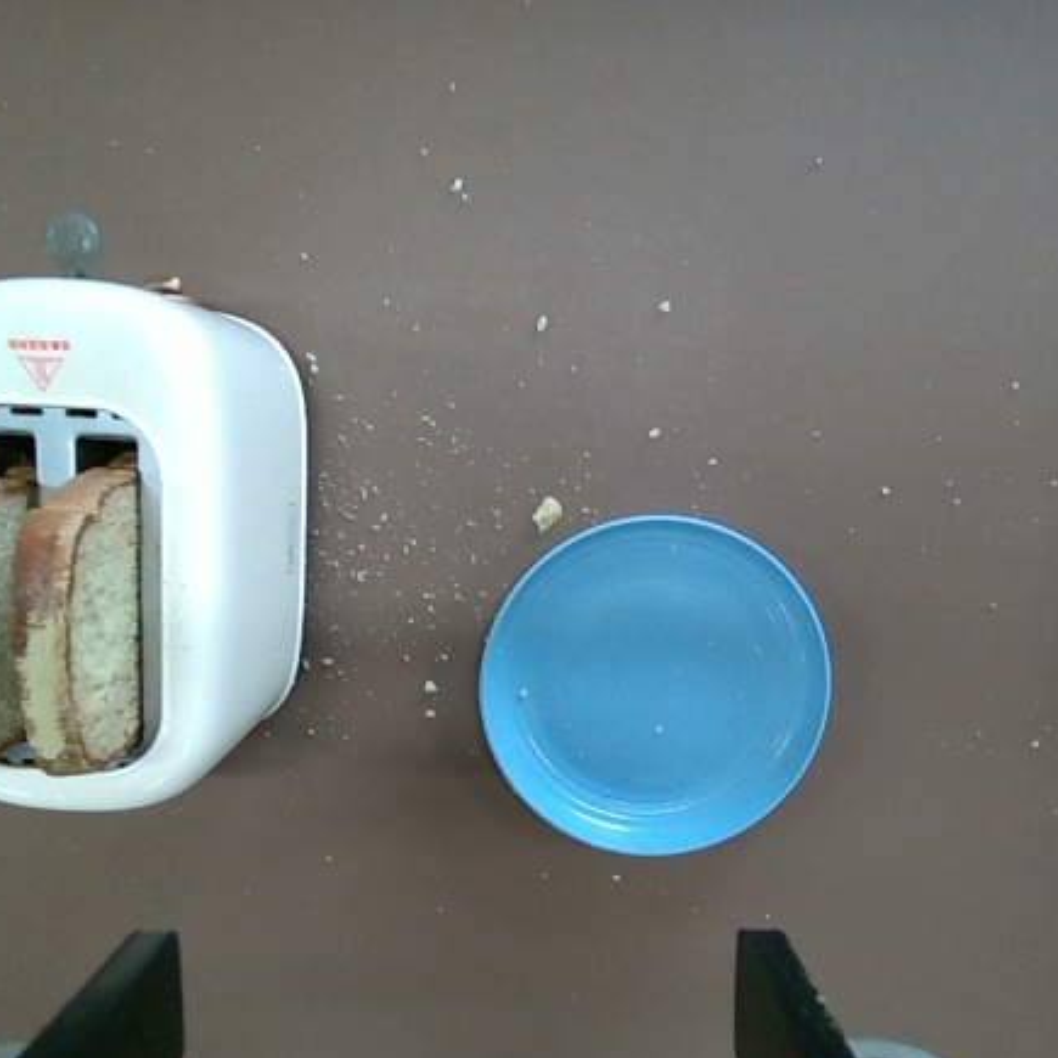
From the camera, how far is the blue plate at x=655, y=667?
It's roughly 0.547 m from the lens.
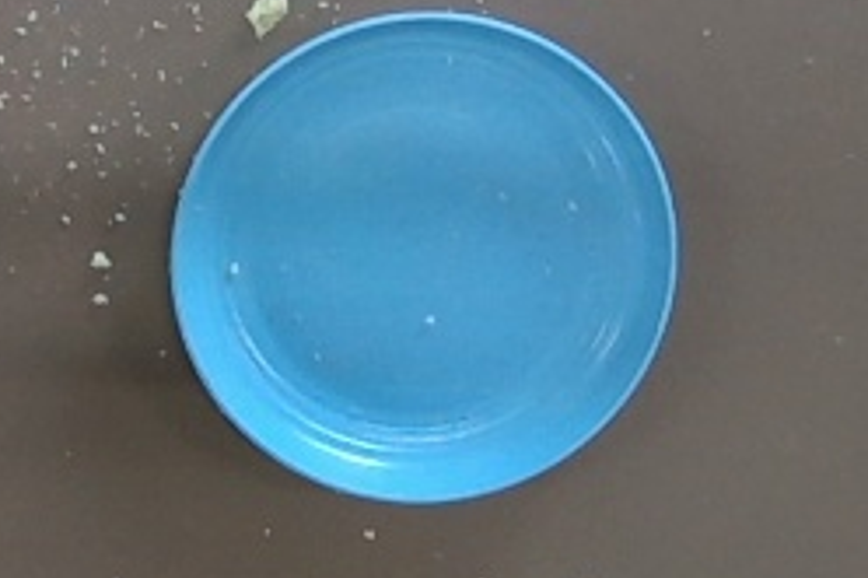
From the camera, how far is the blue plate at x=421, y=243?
It's roughly 0.547 m from the lens.
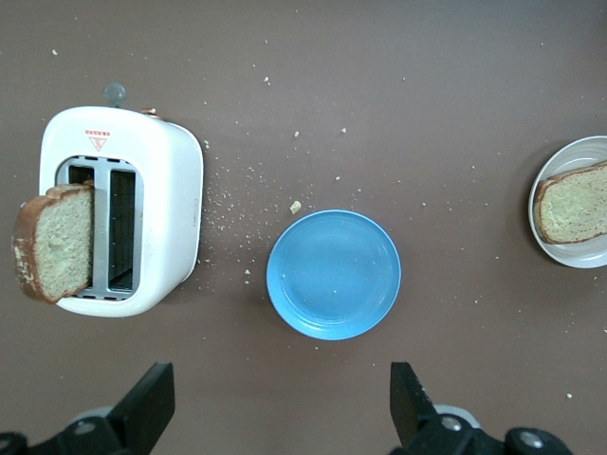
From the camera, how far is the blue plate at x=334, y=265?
It's roughly 0.556 m from the lens.
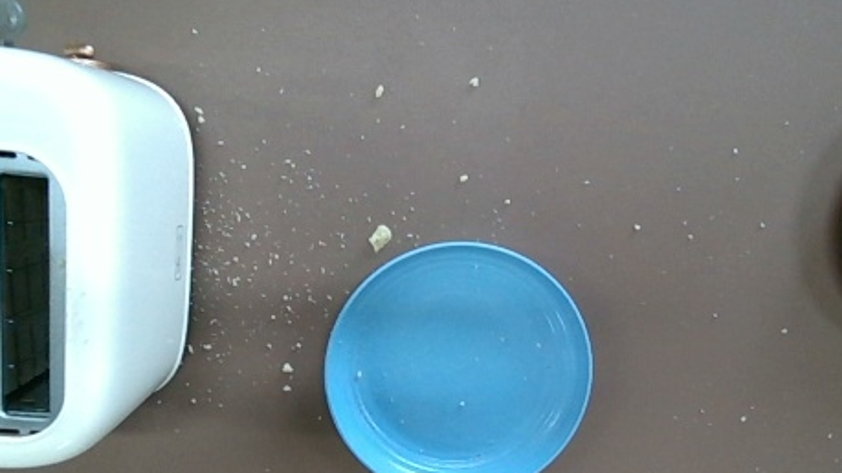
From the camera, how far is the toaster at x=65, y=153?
It's roughly 0.352 m from the lens.
